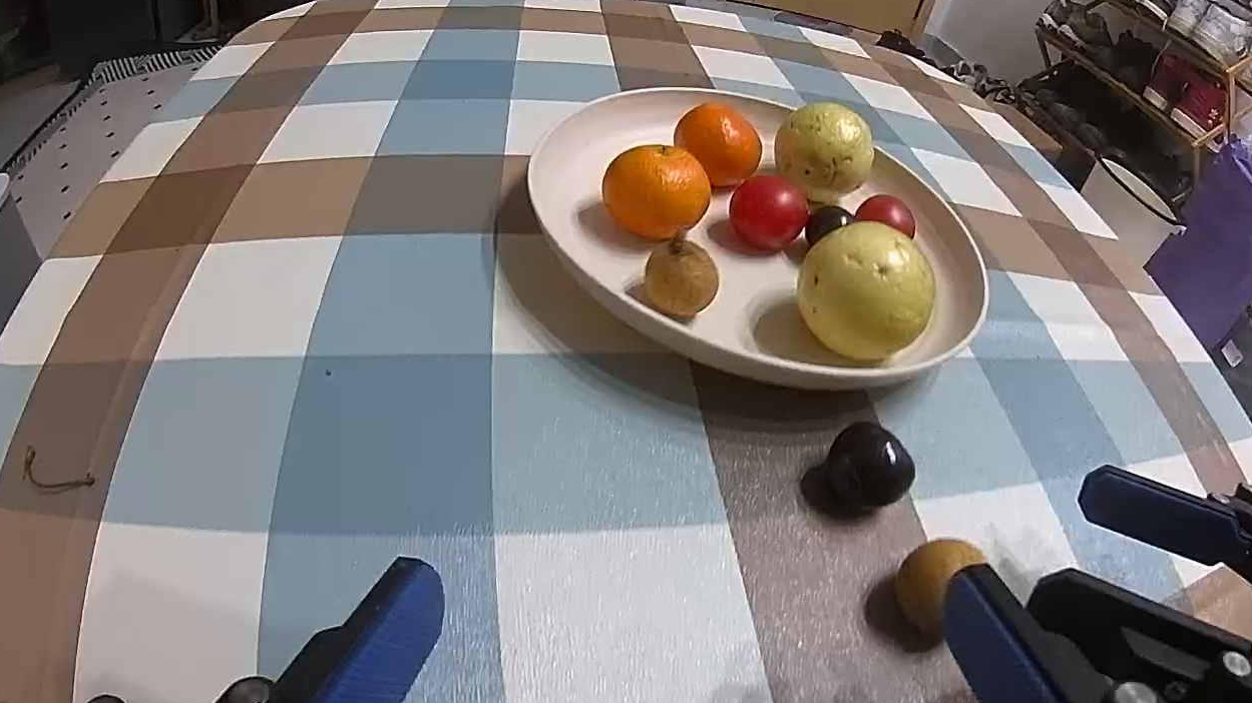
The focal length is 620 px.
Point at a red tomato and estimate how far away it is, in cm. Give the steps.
Position in the image: (768, 210)
Endpoints: (738, 187), (797, 234)
Size in the image = √((797 − 738)² + (234 − 187)²) = 75 px
Actual size ≈ 3.6 cm
Depth = focal length × actual size / size in the image = 620 × 3.6 / 75 = 29.8 cm
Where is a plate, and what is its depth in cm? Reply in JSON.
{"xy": [567, 160], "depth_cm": 29.3}
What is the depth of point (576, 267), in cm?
22.1
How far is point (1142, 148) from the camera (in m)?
1.449
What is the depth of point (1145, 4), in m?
1.170
